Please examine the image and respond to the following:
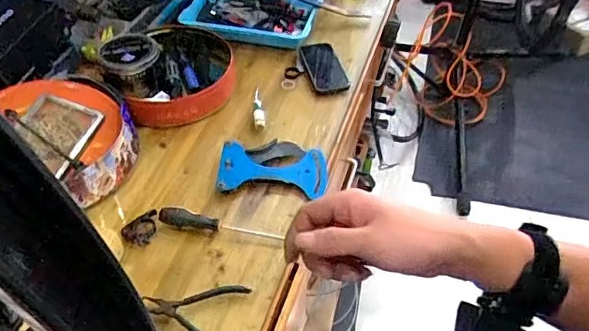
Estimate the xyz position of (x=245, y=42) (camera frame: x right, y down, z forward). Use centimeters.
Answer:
(-11.7, -29.1, 119.6)

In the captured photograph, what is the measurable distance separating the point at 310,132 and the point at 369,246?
70.0 cm

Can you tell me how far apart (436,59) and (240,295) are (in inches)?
78.84

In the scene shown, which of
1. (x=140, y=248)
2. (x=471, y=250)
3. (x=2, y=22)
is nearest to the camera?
(x=471, y=250)

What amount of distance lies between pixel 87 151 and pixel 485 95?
1.960 m

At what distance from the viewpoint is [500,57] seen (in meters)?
2.551

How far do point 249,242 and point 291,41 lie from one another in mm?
568

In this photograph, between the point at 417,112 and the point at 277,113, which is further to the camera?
the point at 417,112

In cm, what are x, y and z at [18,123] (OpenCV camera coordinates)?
(-48.4, -7.5, 87.4)

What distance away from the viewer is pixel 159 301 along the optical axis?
0.721 meters

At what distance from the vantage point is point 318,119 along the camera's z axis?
1.083 m

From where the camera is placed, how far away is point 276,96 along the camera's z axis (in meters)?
1.072

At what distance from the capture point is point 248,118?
1.047 m

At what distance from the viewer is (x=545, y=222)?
2.027 meters

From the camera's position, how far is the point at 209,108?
101.5 cm

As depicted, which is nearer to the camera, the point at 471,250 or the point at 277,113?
the point at 471,250

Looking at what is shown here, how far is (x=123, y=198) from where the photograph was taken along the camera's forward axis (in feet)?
3.115

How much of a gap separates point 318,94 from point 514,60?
1.881 meters

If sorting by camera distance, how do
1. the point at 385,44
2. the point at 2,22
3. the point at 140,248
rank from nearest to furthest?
the point at 140,248 < the point at 2,22 < the point at 385,44

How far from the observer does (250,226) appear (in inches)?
33.05

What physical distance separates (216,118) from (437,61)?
1.721 meters

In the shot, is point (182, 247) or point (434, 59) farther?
point (434, 59)

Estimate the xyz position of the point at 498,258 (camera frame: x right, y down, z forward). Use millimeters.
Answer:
(160, 73, 397)
